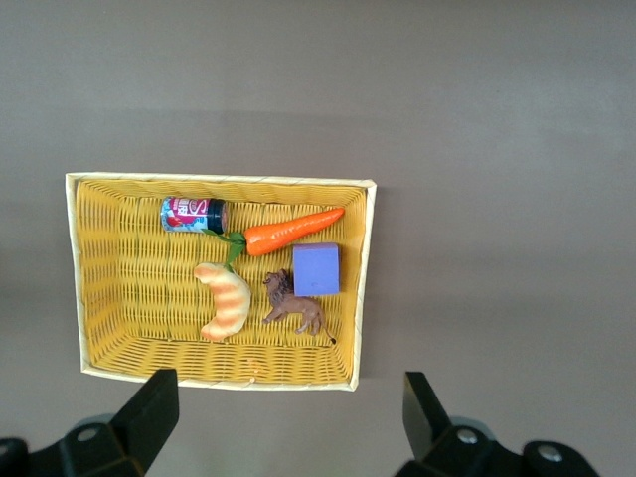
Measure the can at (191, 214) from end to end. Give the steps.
Actual size ≈ 8.4 cm
Edges: (161, 213), (226, 216)
Apparent size = √((226 − 161)² + (216 − 213)²) = 65 px
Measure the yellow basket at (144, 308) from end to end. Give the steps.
Actual size ≈ 38.7 cm
Edges: (76, 278), (364, 286)
Apparent size = √((364 − 76)² + (286 − 278)²) = 288 px
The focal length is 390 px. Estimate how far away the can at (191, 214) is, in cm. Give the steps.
Distance = focal length × actual size / apparent size = 390 × 8.4 / 65 = 50.4 cm
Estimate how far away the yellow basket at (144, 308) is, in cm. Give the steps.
Distance = focal length × actual size / apparent size = 390 × 38.7 / 288 = 52.4 cm
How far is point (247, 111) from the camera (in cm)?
53.2
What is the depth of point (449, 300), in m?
0.582
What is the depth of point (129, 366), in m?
0.551
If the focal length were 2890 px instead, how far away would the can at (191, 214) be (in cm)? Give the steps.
Distance = focal length × actual size / apparent size = 2890 × 8.4 / 65 = 373.5 cm
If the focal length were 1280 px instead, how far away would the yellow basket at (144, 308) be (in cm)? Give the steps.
Distance = focal length × actual size / apparent size = 1280 × 38.7 / 288 = 172.0 cm
